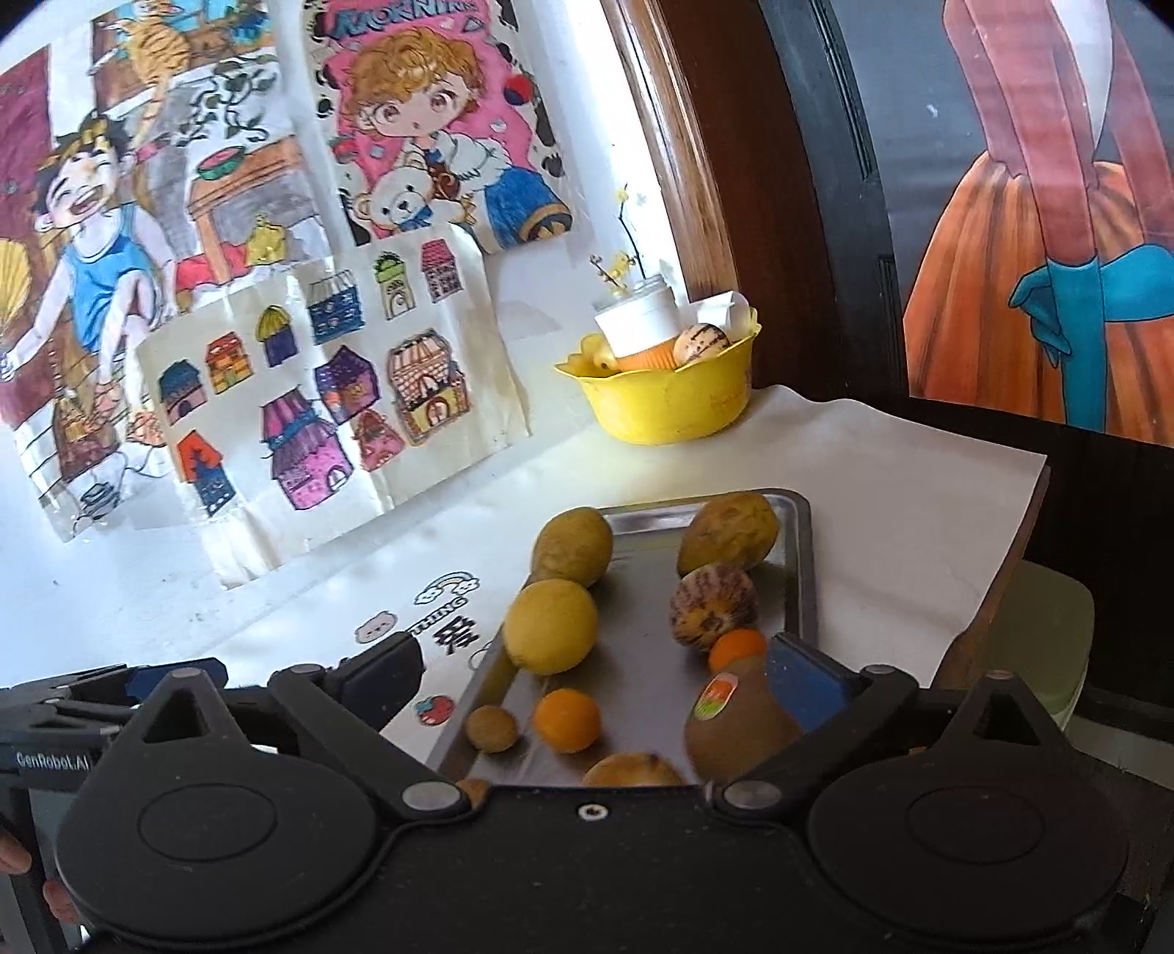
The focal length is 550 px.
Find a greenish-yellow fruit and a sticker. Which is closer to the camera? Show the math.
Greenish-yellow fruit: at (552, 621), depth ≈ 31.3 cm
Sticker: at (711, 700), depth ≈ 22.3 cm
Compare the depths: 22.3 < 31.3
Closer to the camera: sticker
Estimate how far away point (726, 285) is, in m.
0.586
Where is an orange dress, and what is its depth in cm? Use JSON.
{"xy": [972, 349], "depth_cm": 58.4}
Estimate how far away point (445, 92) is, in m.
0.449
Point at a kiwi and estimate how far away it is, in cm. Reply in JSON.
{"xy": [731, 737], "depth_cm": 21.0}
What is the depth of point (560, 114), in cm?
53.1
